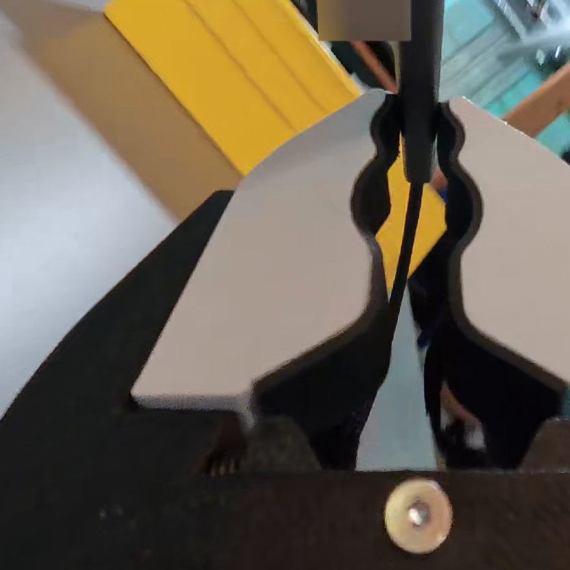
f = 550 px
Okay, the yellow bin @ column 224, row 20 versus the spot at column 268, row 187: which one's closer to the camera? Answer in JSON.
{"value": "spot at column 268, row 187"}
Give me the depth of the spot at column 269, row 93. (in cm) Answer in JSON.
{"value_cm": 38.8}
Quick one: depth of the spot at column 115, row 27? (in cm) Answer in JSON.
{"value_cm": 39.5}
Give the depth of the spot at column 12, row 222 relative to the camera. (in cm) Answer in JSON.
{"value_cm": 20.1}
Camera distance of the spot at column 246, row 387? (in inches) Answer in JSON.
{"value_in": 2.9}
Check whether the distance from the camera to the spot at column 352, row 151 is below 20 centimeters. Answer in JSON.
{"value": true}
